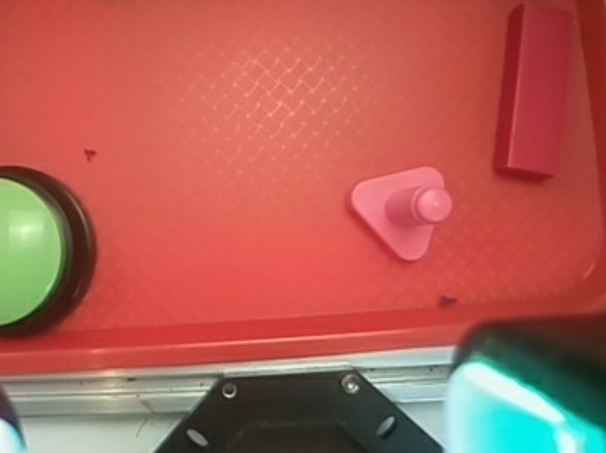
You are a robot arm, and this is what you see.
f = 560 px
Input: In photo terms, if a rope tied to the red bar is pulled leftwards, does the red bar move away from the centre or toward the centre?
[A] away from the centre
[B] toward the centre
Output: [B] toward the centre
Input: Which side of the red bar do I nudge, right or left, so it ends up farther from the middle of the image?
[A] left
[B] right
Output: [A] left
